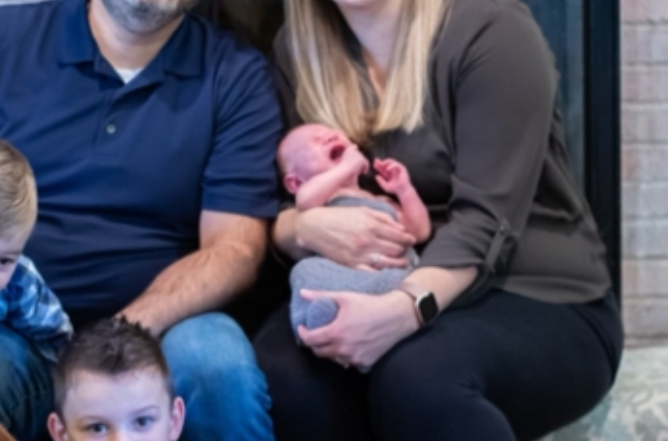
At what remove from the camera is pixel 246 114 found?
250 centimetres

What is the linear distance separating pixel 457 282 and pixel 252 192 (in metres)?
0.38

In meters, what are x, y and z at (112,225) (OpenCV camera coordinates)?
(-0.35, 0.01, 2.43)

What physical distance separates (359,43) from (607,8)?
2.08ft

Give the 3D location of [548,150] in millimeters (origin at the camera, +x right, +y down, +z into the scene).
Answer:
(337, -110, 2471)

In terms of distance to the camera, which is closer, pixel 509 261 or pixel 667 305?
pixel 509 261

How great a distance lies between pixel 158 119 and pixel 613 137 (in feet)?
3.16

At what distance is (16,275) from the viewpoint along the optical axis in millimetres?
2210

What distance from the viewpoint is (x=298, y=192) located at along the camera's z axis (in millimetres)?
2451

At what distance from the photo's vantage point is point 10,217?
2.04 metres

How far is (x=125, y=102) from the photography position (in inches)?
97.2

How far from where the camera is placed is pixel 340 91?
2.51 m

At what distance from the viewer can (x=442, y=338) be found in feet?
7.37

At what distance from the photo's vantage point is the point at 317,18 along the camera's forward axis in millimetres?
2547

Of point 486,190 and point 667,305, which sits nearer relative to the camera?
point 486,190

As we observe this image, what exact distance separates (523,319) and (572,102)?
0.77m

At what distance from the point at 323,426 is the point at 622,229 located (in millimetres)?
1033

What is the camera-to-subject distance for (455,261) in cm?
229

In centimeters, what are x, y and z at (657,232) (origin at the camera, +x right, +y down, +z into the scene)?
(64, 3, 311)

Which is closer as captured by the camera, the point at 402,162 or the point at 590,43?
the point at 402,162

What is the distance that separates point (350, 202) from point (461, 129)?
20 centimetres
